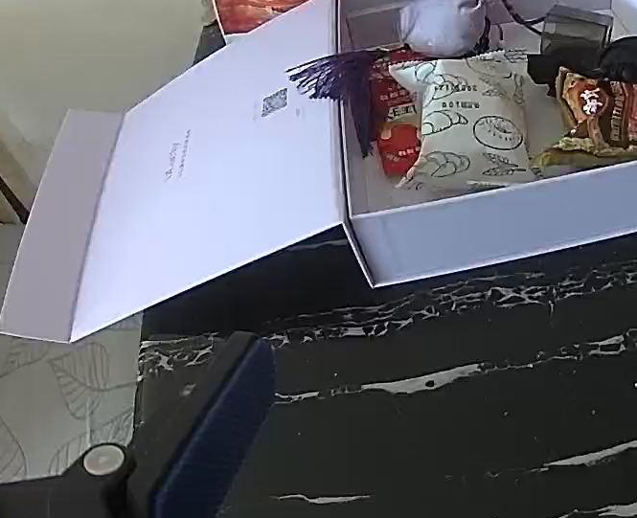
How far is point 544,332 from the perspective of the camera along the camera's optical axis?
0.921 feet

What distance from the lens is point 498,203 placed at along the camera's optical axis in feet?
0.89

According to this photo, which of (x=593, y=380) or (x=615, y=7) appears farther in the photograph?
(x=615, y=7)

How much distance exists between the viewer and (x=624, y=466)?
231 millimetres

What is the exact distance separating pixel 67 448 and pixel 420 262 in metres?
0.55

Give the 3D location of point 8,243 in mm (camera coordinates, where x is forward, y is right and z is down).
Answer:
(842, -497, -5)

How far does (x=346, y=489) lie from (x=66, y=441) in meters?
0.51

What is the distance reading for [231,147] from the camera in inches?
14.33

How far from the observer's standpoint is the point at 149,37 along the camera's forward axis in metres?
0.69

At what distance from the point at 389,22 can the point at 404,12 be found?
0.166ft

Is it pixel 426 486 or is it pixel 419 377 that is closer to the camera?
pixel 426 486

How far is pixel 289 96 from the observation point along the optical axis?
356mm

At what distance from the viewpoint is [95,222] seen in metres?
0.43

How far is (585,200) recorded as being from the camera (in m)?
0.27

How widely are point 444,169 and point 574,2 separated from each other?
22.3cm

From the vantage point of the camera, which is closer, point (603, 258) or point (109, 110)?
point (603, 258)

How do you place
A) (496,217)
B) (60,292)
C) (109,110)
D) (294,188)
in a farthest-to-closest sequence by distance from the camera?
(109,110), (60,292), (294,188), (496,217)

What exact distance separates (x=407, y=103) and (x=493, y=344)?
18.0 cm

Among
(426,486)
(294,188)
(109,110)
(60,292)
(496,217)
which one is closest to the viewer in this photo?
(426,486)

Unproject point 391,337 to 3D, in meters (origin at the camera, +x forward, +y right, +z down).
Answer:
(0.305, 0.037, 0.041)

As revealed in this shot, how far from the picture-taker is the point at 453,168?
1.024ft

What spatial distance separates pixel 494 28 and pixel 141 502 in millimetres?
437

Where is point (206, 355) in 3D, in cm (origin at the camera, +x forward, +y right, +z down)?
(33.0, -6.5, 5.5)
